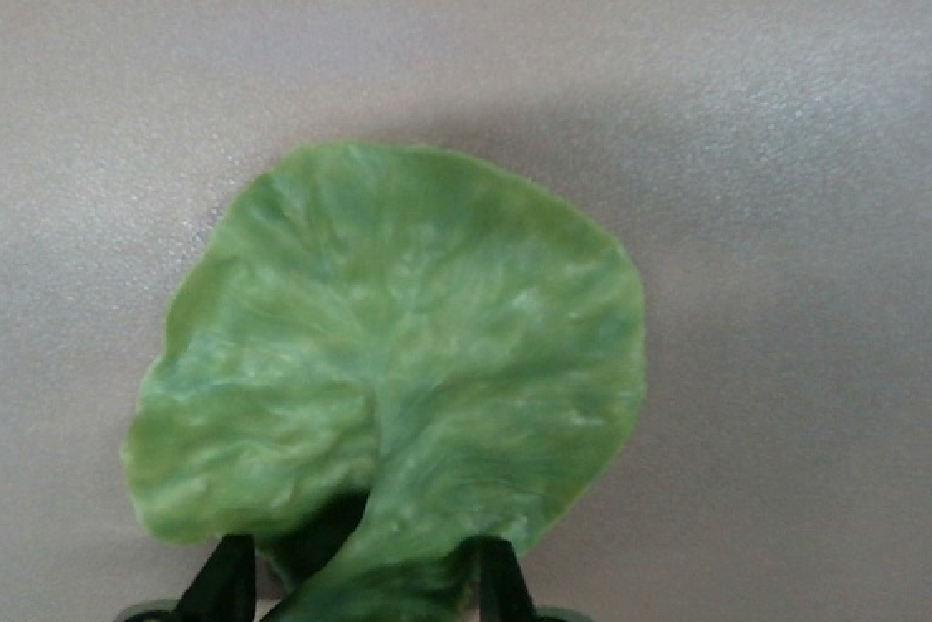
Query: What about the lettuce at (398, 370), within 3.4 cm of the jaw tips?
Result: No
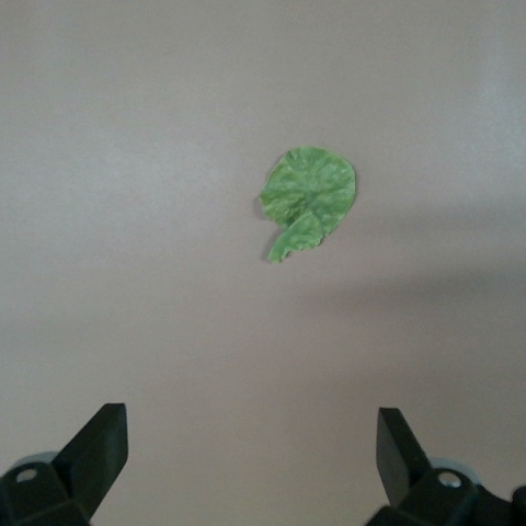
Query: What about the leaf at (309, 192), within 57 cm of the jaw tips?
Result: Yes
